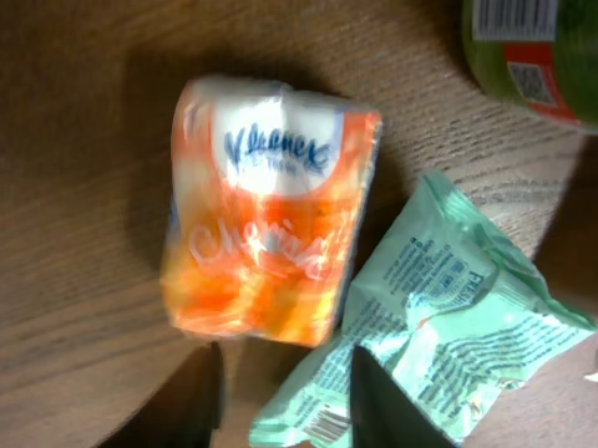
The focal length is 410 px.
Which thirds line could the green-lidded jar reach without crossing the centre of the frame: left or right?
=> right
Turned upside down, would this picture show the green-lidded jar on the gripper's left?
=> yes
